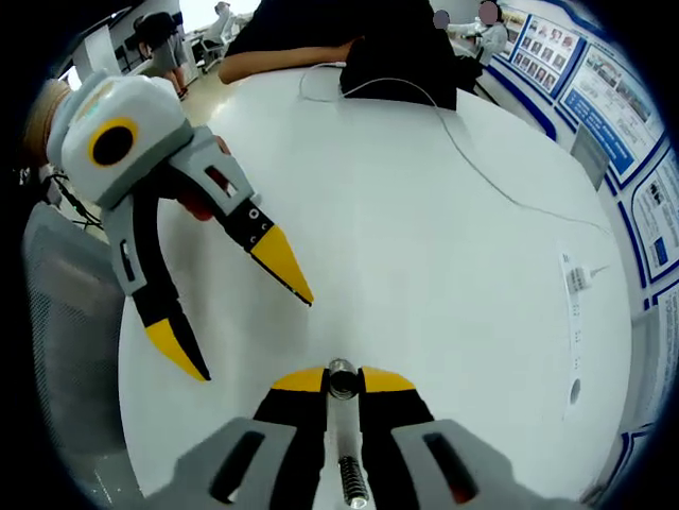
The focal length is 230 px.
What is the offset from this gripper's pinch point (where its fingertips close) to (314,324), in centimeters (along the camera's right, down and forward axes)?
(-2.7, -1.3, 4.4)

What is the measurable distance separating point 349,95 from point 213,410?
452 mm

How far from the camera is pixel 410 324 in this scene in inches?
6.89

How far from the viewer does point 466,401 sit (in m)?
0.151

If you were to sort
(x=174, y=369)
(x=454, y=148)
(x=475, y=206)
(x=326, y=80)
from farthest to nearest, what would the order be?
(x=326, y=80) > (x=454, y=148) > (x=475, y=206) > (x=174, y=369)

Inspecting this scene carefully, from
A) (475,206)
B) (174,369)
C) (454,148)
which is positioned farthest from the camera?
(454,148)

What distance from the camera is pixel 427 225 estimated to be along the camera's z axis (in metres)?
0.213

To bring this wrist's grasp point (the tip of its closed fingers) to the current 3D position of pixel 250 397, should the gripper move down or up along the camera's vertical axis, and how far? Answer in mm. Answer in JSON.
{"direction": "down", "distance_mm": 44}

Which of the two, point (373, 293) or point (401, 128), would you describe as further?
point (401, 128)

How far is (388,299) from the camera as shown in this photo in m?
0.182

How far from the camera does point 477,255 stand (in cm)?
20.6

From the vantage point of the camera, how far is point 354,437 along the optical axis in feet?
0.448

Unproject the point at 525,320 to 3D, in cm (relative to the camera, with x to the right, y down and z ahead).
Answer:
(20.3, 6.5, 18.3)

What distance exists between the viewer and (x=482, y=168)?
0.264 meters

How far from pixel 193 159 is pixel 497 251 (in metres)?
0.288

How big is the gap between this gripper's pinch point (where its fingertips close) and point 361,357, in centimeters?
4.0

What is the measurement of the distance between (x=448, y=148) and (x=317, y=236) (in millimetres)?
239

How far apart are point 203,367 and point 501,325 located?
25.5 centimetres

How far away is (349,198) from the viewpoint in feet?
0.714

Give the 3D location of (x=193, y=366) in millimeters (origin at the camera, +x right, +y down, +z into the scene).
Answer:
(-87, 60, 99)

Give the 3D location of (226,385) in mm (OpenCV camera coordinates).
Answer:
(-94, 99, 143)

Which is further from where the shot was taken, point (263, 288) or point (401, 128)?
point (401, 128)

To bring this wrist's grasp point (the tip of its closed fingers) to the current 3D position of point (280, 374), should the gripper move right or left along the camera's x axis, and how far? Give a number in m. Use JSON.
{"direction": "left", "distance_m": 0.052}

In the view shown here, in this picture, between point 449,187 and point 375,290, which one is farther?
point 449,187

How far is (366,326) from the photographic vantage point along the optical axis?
17.2 cm

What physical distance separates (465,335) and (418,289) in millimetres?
63

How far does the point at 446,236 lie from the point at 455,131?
22.9cm
